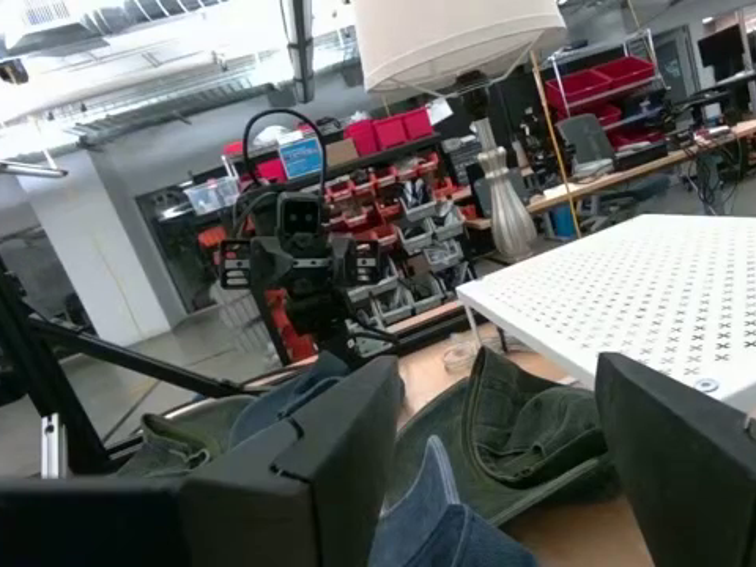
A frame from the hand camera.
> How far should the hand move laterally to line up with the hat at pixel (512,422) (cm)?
right by 4.9
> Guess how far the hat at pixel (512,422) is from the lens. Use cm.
45.8
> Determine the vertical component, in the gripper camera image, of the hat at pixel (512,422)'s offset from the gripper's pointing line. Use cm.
down by 22.0
